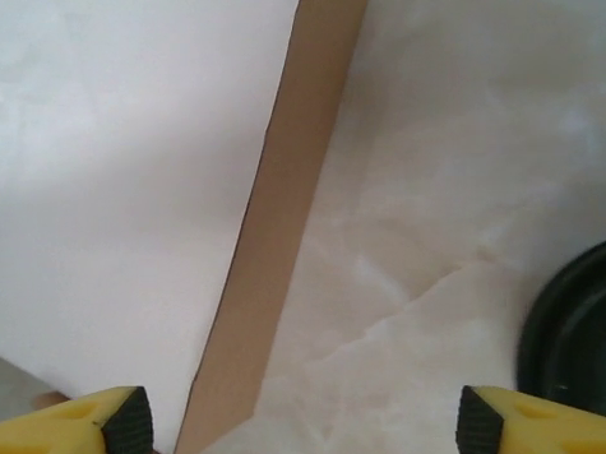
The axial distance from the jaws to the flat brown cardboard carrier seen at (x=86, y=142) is 11 cm.
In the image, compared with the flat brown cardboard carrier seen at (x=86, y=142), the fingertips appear lower.
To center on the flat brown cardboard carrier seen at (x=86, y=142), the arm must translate left.
